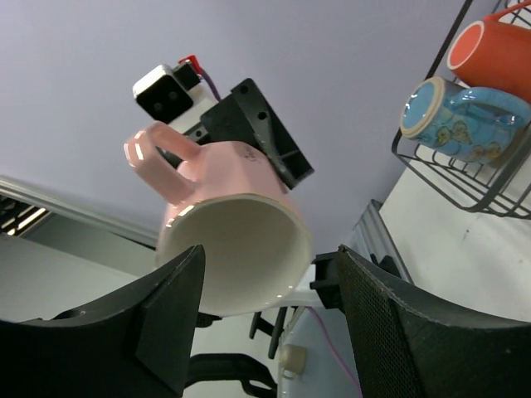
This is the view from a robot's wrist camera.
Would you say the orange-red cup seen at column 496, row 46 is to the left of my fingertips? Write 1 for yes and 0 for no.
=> 0
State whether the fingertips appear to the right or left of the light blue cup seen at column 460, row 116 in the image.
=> left
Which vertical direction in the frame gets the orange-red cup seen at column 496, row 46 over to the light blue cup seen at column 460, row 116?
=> down
